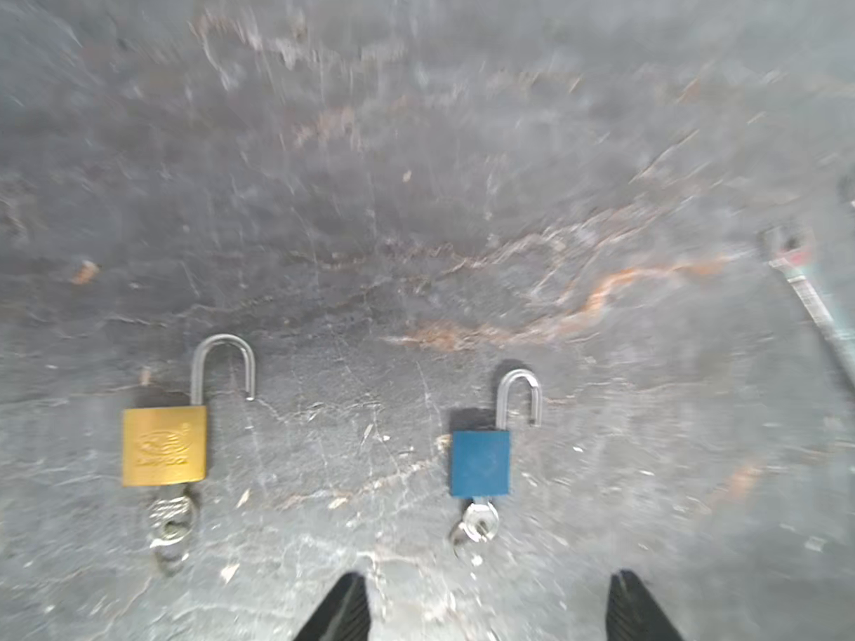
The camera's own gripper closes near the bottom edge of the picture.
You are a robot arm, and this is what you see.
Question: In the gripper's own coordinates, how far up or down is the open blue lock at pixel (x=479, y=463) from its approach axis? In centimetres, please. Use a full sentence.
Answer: The up/down move of the end effector in its own frame that lines it up with the open blue lock at pixel (x=479, y=463) is 4.2cm down.

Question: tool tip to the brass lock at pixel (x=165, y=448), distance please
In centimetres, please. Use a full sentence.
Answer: The gap between the jaw tips and the brass lock at pixel (x=165, y=448) is about 12.7cm.

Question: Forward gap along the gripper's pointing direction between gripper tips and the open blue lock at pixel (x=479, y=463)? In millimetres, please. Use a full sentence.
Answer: Only counting the approach direction, the open blue lock at pixel (x=479, y=463) is forward of the fingertip plane by 87mm.

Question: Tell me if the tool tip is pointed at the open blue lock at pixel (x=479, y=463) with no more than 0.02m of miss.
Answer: no

